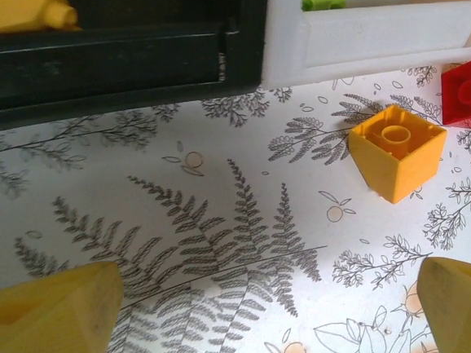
Q1. I'm trying to figure out the layout here. Is the orange-yellow lego at pixel <395, 147> on the left or the right of the black container at pixel <147, 49> in the photo?
A1. right

Q2. When the orange-yellow lego at pixel <395, 147> is moved to the black container at pixel <147, 49>, is the motion up or down in the image?
A2. up

Q3. After the gripper moves 5 centimeters in its pointing direction, are the fingertips beyond the point level with the orange-yellow lego at pixel <395, 147>? Reply YES or NO.
A3. NO

Q4. The black container at pixel <147, 49> is fixed in place. Closer to the camera or farther from it: which way does the orange-yellow lego at pixel <395, 147> have to go to reach it?
A4. closer

